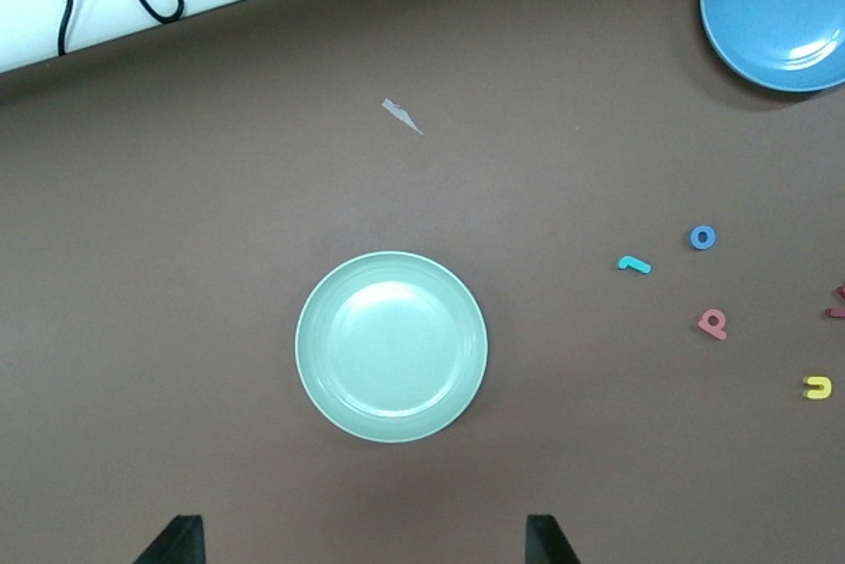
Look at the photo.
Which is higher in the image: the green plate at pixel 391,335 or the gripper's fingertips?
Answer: The green plate at pixel 391,335 is higher in the image.
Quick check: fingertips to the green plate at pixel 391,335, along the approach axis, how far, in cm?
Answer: Around 41.4 centimeters to go.
